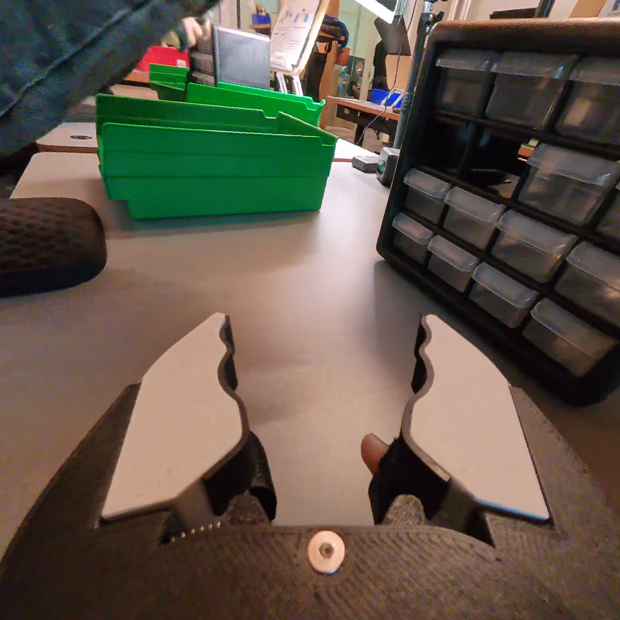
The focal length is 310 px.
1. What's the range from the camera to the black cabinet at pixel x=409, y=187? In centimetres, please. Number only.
34.6
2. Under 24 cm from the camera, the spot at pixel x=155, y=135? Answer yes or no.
No
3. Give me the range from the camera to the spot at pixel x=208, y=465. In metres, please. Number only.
0.065
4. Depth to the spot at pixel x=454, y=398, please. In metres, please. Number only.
0.080
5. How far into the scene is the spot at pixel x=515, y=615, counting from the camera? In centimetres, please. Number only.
3.8
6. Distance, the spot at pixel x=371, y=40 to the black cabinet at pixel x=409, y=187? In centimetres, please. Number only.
636.9
